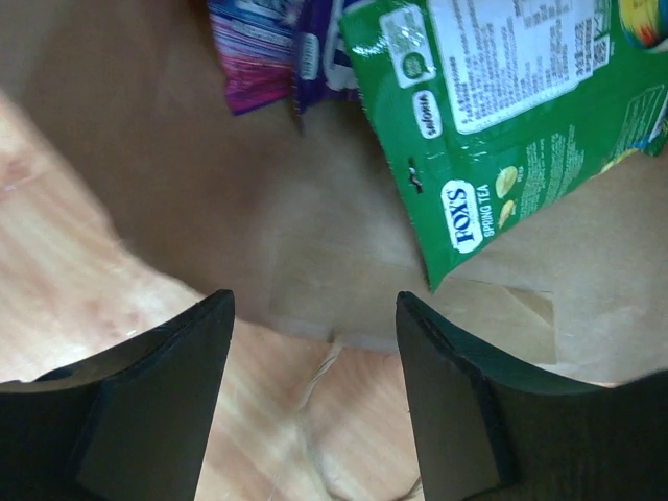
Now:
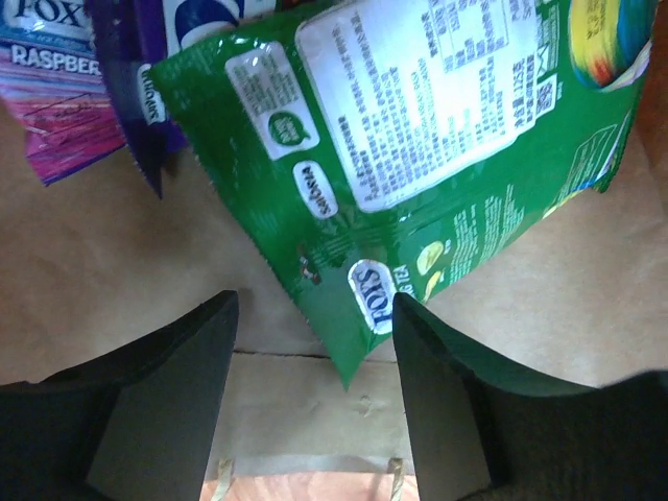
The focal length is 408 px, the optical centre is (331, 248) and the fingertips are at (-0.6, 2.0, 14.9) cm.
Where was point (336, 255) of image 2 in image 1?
[435, 170]
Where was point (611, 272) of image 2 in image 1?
[662, 218]
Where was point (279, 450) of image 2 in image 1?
[377, 332]
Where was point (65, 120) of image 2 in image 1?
[252, 73]
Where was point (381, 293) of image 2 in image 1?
[465, 213]
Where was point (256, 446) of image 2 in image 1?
[360, 325]
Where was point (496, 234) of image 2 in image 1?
[560, 171]
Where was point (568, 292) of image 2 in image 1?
[624, 235]
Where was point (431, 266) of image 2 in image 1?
[506, 193]
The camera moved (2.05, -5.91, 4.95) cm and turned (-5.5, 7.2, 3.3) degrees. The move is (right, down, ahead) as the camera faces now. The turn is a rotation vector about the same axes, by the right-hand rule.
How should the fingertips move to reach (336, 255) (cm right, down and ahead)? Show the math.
Match in image 1: (435, 170)
Lens distortion: small
With the camera's turn undone = (435, 170) rotated by (5.5, -7.2, -3.3) degrees = (378, 126)
Shift in y = 126 − 255 = -129 px
Pixels from centre = 126 − 248 = -122 px
Depth = (focal length × move down − pixels from centre × move ahead) / shift = (408 × (-5.91) − (-122) × 4.95) / (-129) = (-2411.28 − (-603.9)) / (-129) = -1807.38 / (-129) = 14.0 cm
Right of the camera = (x − centre x) × depth / focal length = (336 − 331) × 14.0 / 408 = 0.2 cm
Down from the camera = (y − centre y) × depth / focal length = (255 − 248) × 14.0 / 408 = 0.2 cm
Offset = (right, down, depth) − fingertips = (0.2, 0.2, 14.0) − (-0.6, 2.0, 14.9) = (0.8, -1.8, -0.9) cm
Between the fingers? maybe
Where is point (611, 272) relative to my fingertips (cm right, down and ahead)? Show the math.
Match in image 1: (662, 218)
Lens distortion: small
With the camera's turn undone = (662, 218) rotated by (5.5, -7.2, -3.3) degrees = (585, 166)
Shift in y = 166 − 272 = -106 px
Pixels from centre = 166 − 248 = -82 px
Depth = (focal length × move down − pixels from centre × move ahead) / shift = (408 × (-5.91) − (-82) × 4.95) / (-106) = (-2411.28 − (-405.9)) / (-106) = -2005.38 / (-106) = 18.9 cm
Right of the camera ≈ 13.2 cm
Down from the camera ≈ 1.2 cm
Offset = (right, down, depth) − fingertips = (13.2, 1.2, 18.9) − (-0.6, 2.0, 14.9) = (13.8, -0.8, 4.0) cm
Between the fingers? no
